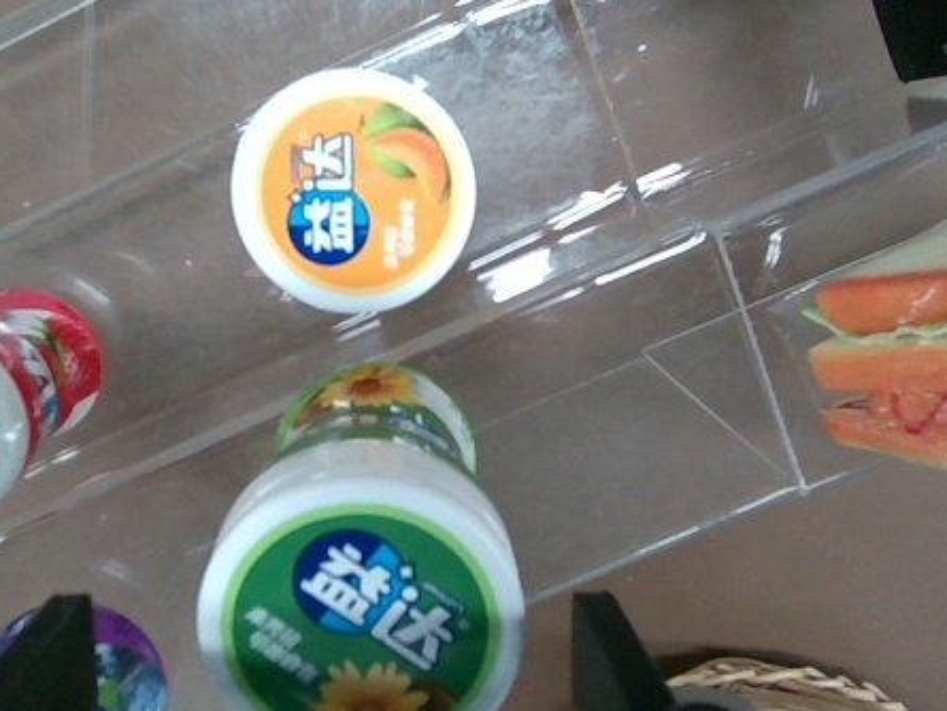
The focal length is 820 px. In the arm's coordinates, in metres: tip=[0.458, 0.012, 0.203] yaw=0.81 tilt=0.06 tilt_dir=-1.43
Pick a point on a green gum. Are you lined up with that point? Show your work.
Green gum: at (360, 605)
Going straight down, the gripper lands at: (341, 602)
Gap right in the picture ≈ 0.006 m
Gap up in the picture ≈ 0.010 m
Picture right, in the arm's axes = (cos(yaw), sin(yaw)) = (cos(0.81), sin(0.81)) = (0.689, 0.724)
Picture up, in the arm's axes = (-sin(yaw), cos(yaw)) = (-0.724, 0.689)
Move = gap right * picture right + gap up * picture up = 0.006 * (0.689, 0.724) + 0.010 * (-0.724, 0.689) = (-0.003, 0.011) m
Target = tip + move = (0.458, 0.012) + (-0.003, 0.011) = (0.455, 0.023) m
Distance to move = sqrt((-0.003)^2 + 0.011^2) = 0.011 m
Lined up (within 0.02 m)? 0.011 < 0.02, so yes
